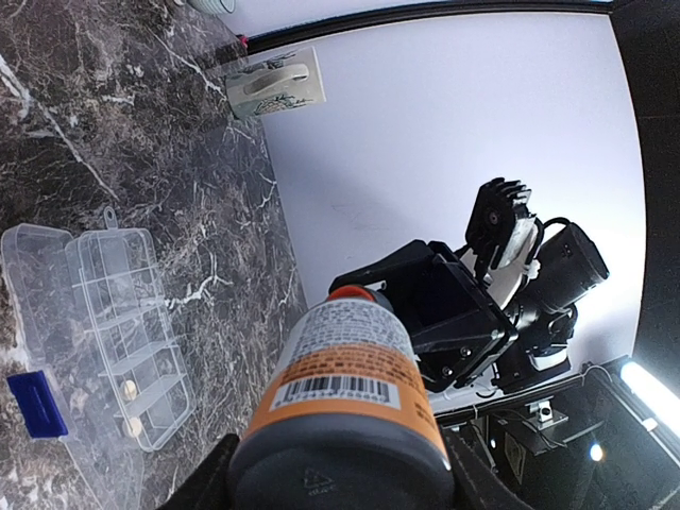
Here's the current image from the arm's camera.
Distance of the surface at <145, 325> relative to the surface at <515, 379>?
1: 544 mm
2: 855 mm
1
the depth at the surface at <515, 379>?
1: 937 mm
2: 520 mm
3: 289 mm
2
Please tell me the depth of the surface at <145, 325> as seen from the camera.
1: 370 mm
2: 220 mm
2
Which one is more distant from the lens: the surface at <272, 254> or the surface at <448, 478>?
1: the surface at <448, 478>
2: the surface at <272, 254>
2
